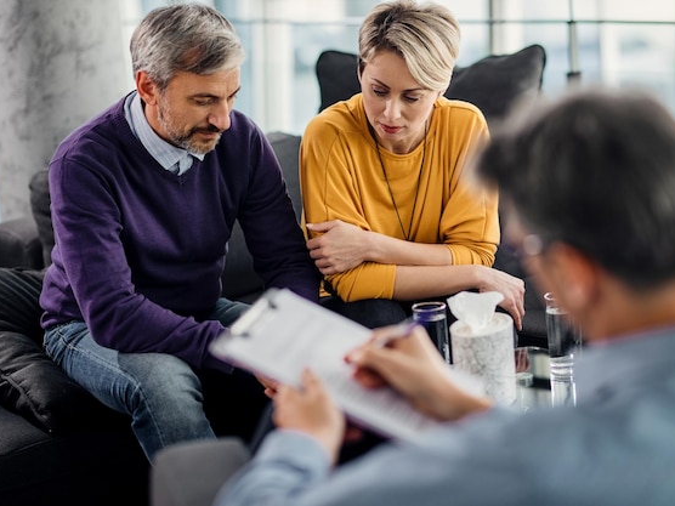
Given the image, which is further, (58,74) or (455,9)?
(455,9)

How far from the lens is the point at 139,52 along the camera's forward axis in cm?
225

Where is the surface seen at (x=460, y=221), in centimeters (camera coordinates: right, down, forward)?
(28, -7, 247)

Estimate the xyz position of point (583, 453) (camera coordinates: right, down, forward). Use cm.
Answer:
(21, 17, 95)

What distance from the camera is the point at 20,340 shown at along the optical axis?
2456 millimetres

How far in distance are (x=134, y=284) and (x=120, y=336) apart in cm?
16

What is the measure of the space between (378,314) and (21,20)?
1752 mm

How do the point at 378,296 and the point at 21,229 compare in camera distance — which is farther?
the point at 21,229

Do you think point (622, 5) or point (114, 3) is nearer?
point (114, 3)

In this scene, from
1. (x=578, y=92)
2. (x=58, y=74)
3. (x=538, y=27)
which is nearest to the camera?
(x=578, y=92)

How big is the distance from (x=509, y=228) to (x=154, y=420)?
120 cm

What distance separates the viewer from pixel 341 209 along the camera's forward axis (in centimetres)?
243

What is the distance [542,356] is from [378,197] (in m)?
0.56

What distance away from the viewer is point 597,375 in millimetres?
1029

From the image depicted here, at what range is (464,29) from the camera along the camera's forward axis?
16.9ft

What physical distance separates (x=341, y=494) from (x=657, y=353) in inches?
12.2

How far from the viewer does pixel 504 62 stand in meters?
3.00

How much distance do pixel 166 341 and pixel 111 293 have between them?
5.8 inches

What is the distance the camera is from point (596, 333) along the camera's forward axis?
103 centimetres

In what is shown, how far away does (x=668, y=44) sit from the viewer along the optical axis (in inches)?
195

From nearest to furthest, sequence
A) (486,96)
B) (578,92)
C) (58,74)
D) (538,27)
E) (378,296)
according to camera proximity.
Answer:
1. (578,92)
2. (378,296)
3. (486,96)
4. (58,74)
5. (538,27)

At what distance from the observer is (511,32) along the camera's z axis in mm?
4712

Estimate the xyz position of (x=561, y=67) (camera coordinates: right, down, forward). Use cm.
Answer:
(117, -97, 569)
